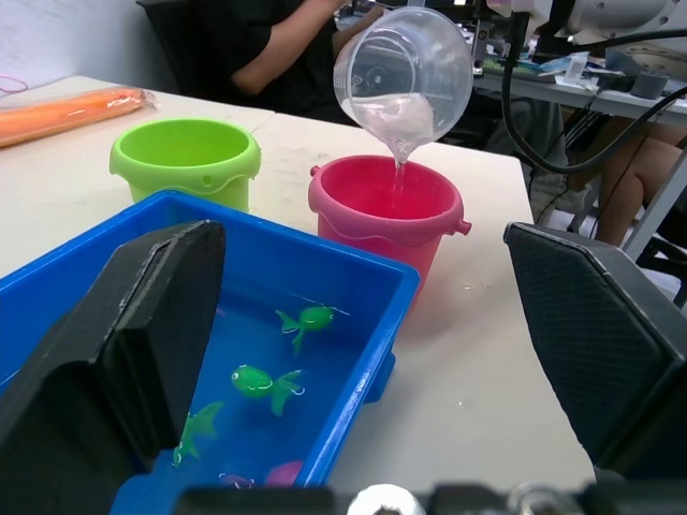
As far as I can tell, the spot at pixel (x=306, y=50) is 991 mm from the camera.
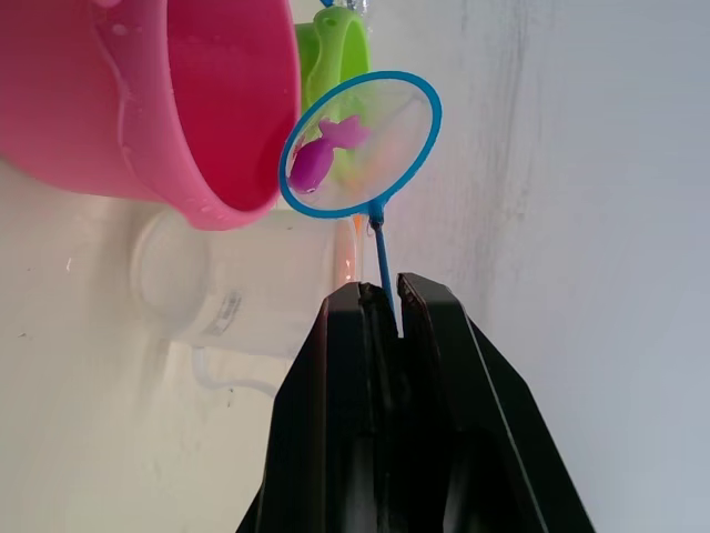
As far as I can tell, the spot at pixel (x=516, y=214) is 645 mm from the camera.
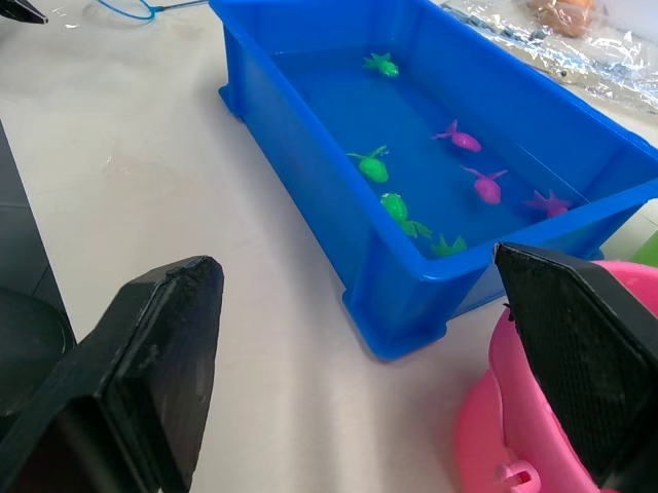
As far as I can tell, the spot at pixel (x=500, y=225) is 272 mm from the camera.
